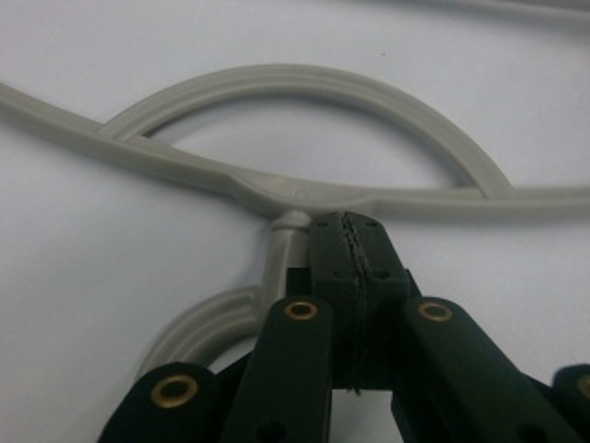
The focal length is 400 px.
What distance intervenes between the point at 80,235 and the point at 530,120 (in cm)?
15.1

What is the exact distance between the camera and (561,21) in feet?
0.513

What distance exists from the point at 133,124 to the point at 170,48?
0.047 m

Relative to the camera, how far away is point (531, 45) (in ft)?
0.495

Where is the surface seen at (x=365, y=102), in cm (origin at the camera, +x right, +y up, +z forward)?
(2.2, 3.6, 12.2)

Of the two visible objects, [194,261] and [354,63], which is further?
[354,63]

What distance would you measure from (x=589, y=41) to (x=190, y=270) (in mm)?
173

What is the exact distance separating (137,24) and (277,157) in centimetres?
8.1

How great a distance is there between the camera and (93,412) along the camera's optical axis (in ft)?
0.324

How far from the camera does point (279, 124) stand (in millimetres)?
124

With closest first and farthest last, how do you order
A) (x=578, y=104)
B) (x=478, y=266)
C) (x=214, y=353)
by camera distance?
(x=214, y=353), (x=478, y=266), (x=578, y=104)

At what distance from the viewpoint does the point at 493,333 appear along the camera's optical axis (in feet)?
0.346

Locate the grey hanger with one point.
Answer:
(305, 189)

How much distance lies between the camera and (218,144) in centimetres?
11.9

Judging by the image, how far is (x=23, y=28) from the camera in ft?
0.480

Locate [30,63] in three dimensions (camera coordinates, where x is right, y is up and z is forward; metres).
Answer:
(-0.092, 0.055, 0.140)

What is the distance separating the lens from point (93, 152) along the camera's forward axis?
0.125 metres

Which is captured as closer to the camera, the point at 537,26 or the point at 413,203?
the point at 413,203
